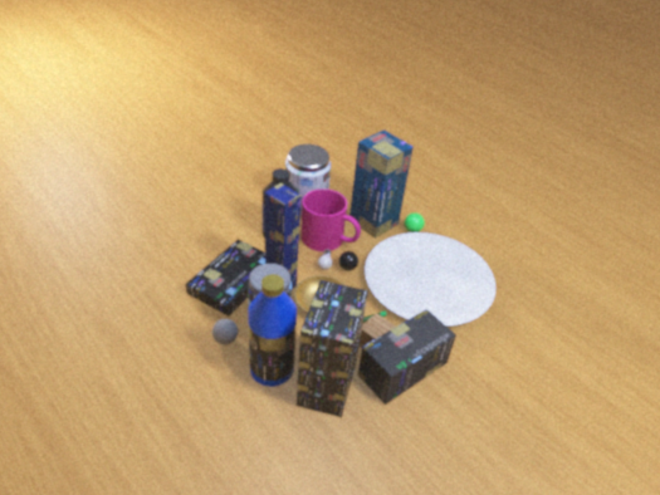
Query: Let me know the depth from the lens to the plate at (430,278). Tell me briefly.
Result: It's 1054 millimeters away.
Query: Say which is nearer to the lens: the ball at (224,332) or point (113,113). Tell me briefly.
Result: The ball at (224,332), I think.
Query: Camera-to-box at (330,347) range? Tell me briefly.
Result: The depth is 739 millimeters.
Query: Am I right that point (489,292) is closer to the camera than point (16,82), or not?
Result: yes
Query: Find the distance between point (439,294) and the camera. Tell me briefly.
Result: Estimated at 1025 millimeters.
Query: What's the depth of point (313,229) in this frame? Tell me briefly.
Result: 1061 millimeters or so.
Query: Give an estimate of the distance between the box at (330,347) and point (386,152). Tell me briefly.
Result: 419 millimeters or so.
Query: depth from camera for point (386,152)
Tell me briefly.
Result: The depth is 1023 millimeters.
